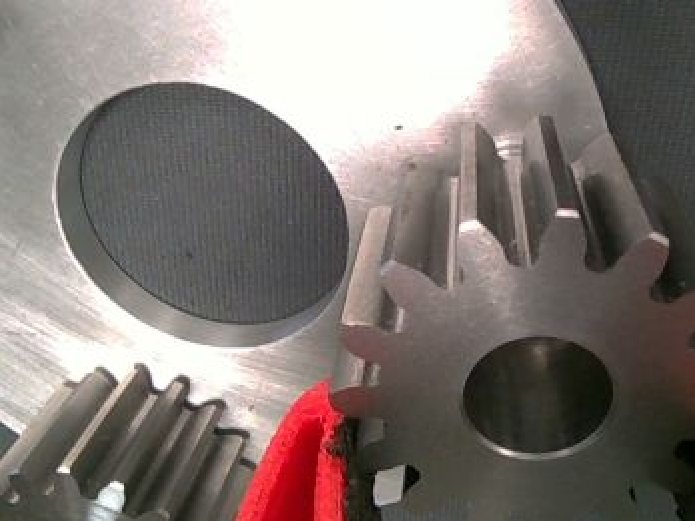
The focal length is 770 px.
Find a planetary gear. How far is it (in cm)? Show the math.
Position in the image: (532, 362)
Edges: (404, 185), (634, 494)
Span in pixels = sqrt((634 - 404)**2 + (494 - 185)**2) = 385 px
True span ~ 4.2 cm
Distance = focal length * true span / span in pixels = 770 * 4.2 / 385 = 8.4 cm
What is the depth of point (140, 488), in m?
0.129
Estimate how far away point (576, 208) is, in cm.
7.1
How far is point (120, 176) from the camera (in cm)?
13.3
